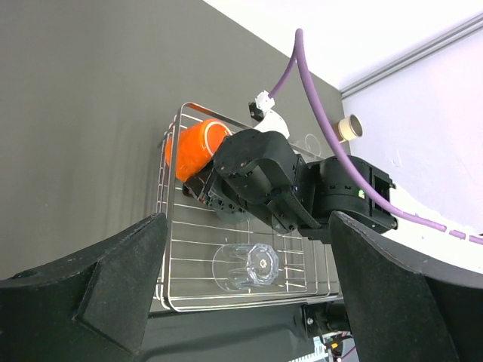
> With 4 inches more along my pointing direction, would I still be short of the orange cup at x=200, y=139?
Yes
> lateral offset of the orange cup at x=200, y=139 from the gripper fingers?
Should be 2.7 inches left.
